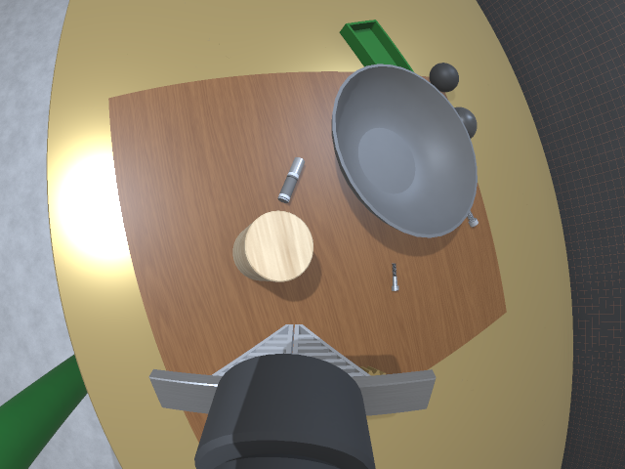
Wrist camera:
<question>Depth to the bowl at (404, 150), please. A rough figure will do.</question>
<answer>About 13 in.</answer>
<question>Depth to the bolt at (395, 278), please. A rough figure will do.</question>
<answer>About 12 in.</answer>
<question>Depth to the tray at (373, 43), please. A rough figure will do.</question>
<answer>About 14 in.</answer>
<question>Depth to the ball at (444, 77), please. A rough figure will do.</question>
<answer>About 14 in.</answer>
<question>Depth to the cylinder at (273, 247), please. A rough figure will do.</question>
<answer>About 8 in.</answer>
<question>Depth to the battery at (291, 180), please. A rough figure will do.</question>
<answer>About 11 in.</answer>
